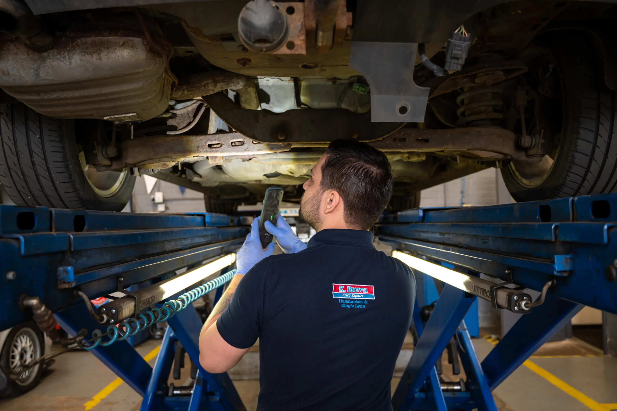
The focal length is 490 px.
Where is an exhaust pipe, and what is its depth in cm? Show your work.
Pixel: (216, 86)
Edges: (176, 85), (257, 90)
Size in the image = sqrt((257 - 176)^2 + (90 - 85)^2) = 81 px
Real size ≈ 25.9 cm
Depth = focal length * real size / size in the image = 490 * 25.9 / 81 = 156.7 cm
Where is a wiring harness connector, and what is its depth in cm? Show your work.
Pixel: (456, 49)
Edges: (450, 72), (462, 24)
Size in the image = sqrt((462 - 450)^2 + (72 - 24)^2) = 49 px
Real size ≈ 11.3 cm
Depth = focal length * real size / size in the image = 490 * 11.3 / 49 = 113.0 cm
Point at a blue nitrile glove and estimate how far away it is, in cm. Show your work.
Pixel: (251, 250)
Edges: (242, 273), (259, 217)
Size in the image = sqrt((259 - 242)^2 + (273 - 217)^2) = 59 px
Real size ≈ 16.3 cm
Depth = focal length * real size / size in the image = 490 * 16.3 / 59 = 135.4 cm
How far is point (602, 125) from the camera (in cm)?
153.9
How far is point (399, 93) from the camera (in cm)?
117.1
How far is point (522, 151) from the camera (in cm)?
183.9
